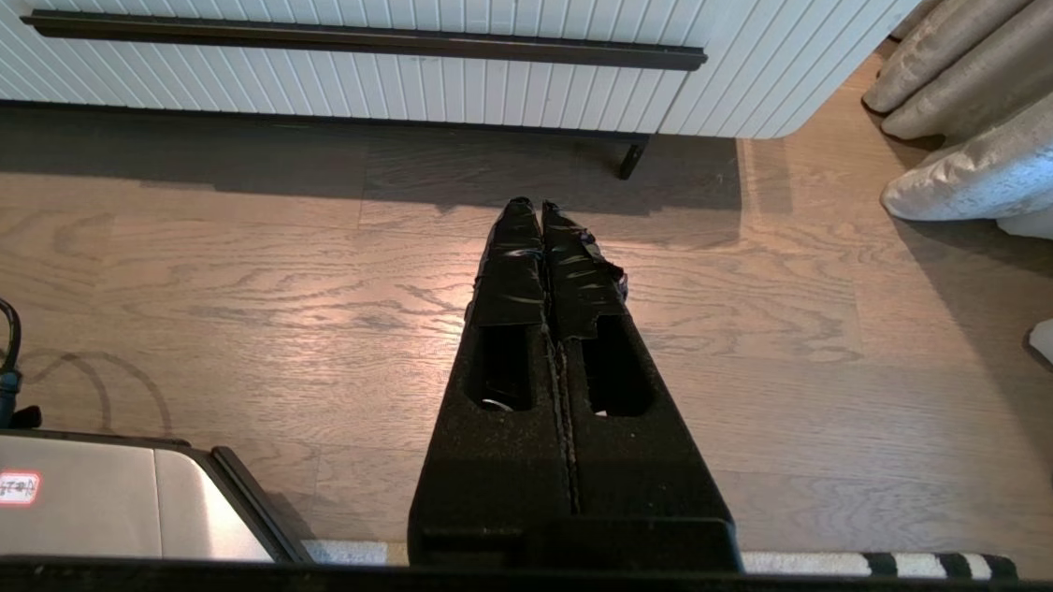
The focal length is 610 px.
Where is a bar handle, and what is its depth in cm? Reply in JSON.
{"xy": [362, 38], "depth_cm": 52.9}
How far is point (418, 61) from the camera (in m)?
0.56
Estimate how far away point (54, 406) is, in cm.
67.7
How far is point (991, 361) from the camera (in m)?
0.70
